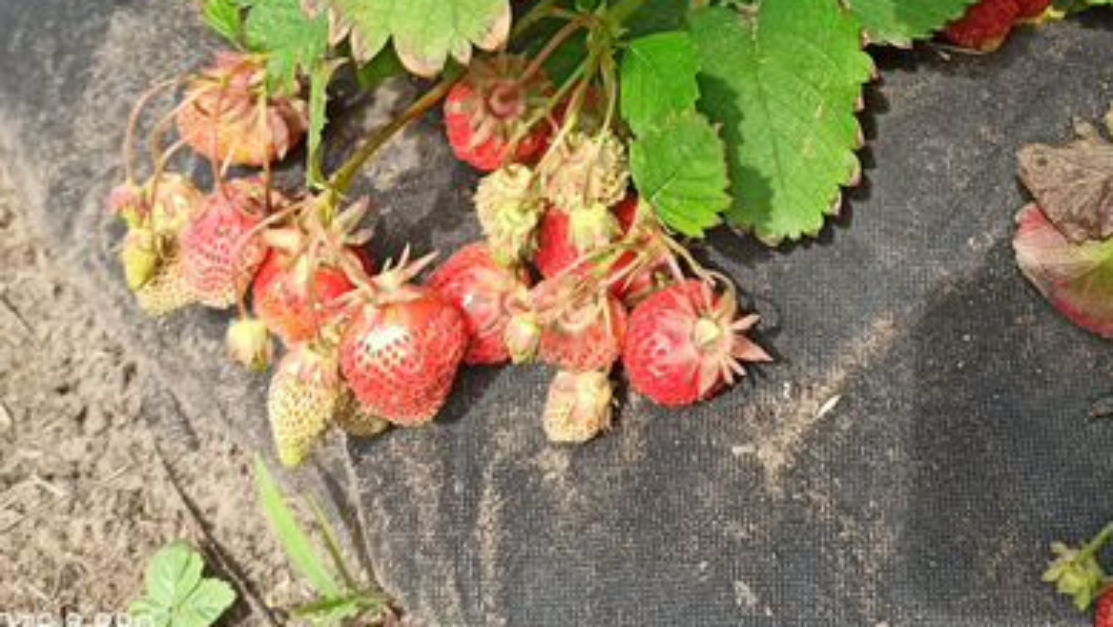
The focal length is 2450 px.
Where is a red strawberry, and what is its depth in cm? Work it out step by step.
Pixel: (404, 347)
Edges: (399, 422), (407, 259)
Apparent span = sqrt((407 - 399)**2 + (422 - 259)**2) = 163 px
Real span ~ 3.8 cm
Depth = focal length * real span / apparent span = 2450 * 3.8 / 163 = 57.1 cm
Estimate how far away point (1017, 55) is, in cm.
61.6
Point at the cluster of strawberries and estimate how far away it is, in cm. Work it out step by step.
Pixel: (450, 313)
Edges: (113, 204), (753, 319)
Apparent span = sqrt((753 - 113)**2 + (319 - 204)**2) = 650 px
Real span ~ 15.3 cm
Depth = focal length * real span / apparent span = 2450 * 15.3 / 650 = 57.7 cm
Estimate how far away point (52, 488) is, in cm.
72.1
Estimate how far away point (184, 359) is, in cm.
66.4
